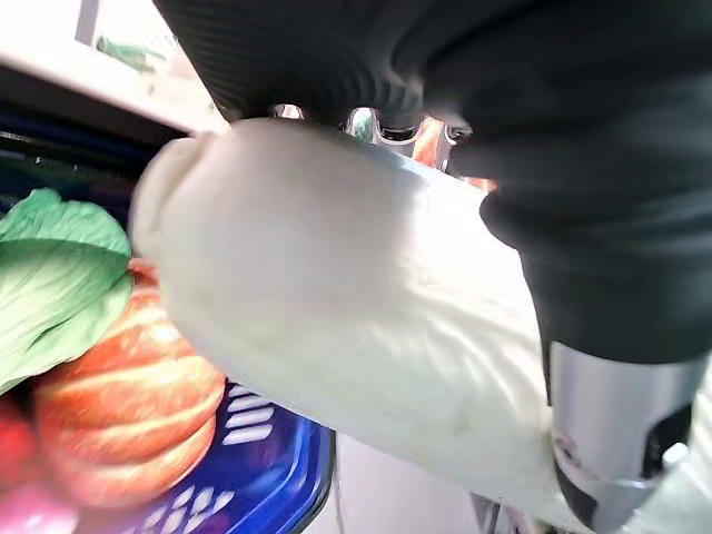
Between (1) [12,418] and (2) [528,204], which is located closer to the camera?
(2) [528,204]

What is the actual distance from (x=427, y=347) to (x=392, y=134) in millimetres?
76

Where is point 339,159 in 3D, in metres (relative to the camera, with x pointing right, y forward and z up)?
(-0.007, 0.103, 0.038)

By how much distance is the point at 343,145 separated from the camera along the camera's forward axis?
4.14 inches

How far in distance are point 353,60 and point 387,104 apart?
21mm

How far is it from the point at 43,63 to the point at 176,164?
10.6 centimetres

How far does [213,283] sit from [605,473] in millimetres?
105

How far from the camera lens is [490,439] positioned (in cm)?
9.0

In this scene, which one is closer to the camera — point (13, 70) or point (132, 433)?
point (13, 70)

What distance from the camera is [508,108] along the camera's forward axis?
4.8cm

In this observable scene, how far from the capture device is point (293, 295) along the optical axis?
0.319 ft

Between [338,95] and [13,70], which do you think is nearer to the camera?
[338,95]

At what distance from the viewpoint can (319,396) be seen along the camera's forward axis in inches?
3.99

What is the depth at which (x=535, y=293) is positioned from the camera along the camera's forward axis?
0.207ft

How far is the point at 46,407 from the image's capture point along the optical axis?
0.873 ft

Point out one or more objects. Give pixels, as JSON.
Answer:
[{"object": "white stem", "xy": [335, 335]}]

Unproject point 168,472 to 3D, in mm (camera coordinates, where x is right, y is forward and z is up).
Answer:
(-169, 304, -160)

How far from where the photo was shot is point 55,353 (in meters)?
0.239
